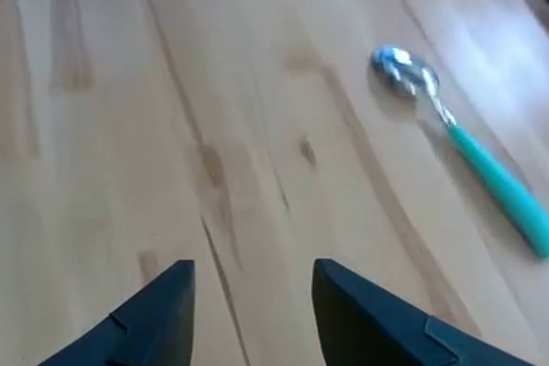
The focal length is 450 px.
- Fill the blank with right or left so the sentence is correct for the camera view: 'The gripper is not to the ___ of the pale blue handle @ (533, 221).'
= right
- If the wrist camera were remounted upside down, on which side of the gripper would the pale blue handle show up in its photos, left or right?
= left
